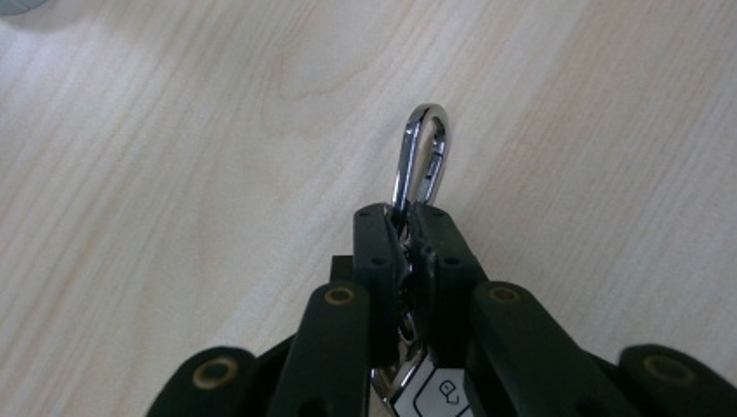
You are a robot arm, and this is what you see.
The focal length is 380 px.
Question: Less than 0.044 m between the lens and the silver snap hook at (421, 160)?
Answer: no

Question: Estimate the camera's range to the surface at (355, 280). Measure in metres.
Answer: 0.077 m

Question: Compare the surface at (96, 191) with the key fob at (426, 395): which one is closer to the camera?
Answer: the key fob at (426, 395)

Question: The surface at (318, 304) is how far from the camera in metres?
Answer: 0.069 m

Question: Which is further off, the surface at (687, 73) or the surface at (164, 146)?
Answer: the surface at (164, 146)

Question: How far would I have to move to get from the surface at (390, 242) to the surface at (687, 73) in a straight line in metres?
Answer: 0.103 m

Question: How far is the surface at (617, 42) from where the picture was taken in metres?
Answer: 0.113 m

